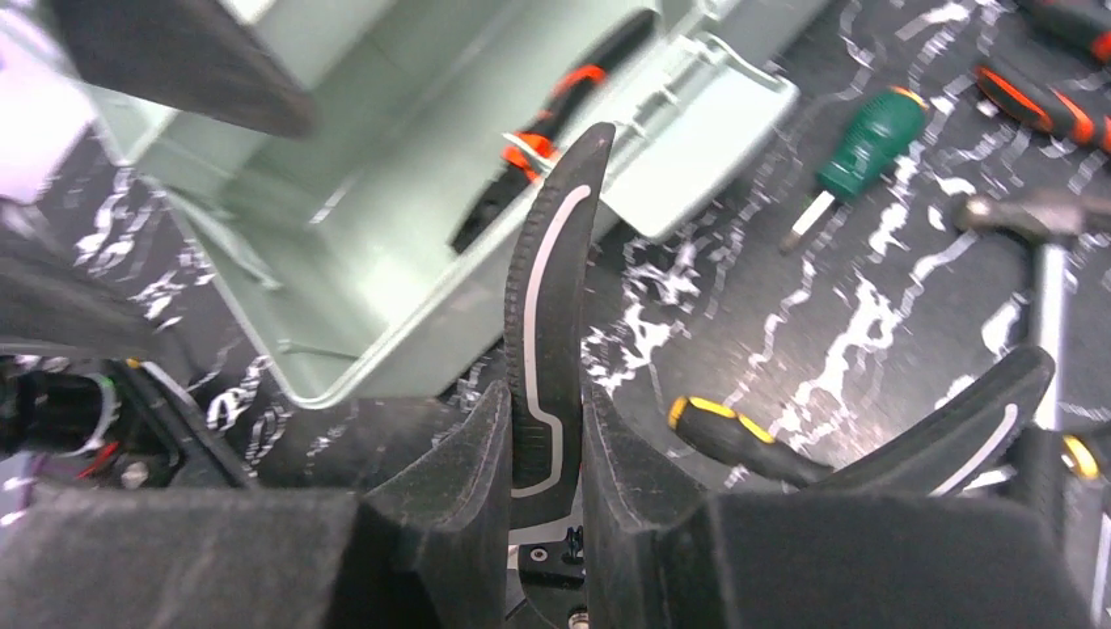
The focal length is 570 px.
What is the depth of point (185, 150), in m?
0.275
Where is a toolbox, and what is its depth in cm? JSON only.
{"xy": [321, 215], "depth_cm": 43.1}
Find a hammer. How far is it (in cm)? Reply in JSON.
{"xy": [1043, 215], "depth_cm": 26.8}
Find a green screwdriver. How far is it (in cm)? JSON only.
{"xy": [885, 127], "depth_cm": 29.0}
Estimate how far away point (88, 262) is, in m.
0.523
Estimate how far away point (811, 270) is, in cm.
31.3
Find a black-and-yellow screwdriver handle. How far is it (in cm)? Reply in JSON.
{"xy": [708, 425], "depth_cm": 29.6}
